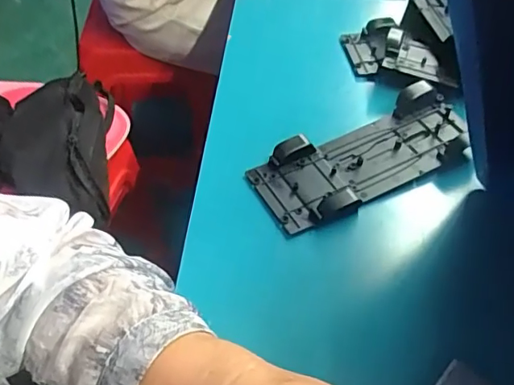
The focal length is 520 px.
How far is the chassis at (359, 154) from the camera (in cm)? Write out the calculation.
Opposite edges: (264, 203), (452, 109)
Real size ~ 17.0 cm
Apparent size = sqrt((452 - 264)**2 + (203 - 109)**2) = 210 px
Depth = focal length * real size / apparent size = 520 * 17.0 / 210 = 42.1 cm
